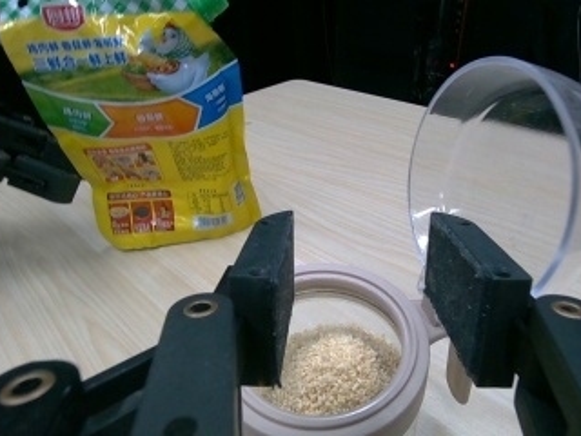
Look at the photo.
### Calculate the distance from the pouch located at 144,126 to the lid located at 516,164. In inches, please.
9.8 inches.

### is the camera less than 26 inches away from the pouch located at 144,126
Yes.

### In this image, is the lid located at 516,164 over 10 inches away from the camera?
No.

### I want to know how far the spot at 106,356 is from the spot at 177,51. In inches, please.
8.1 inches.

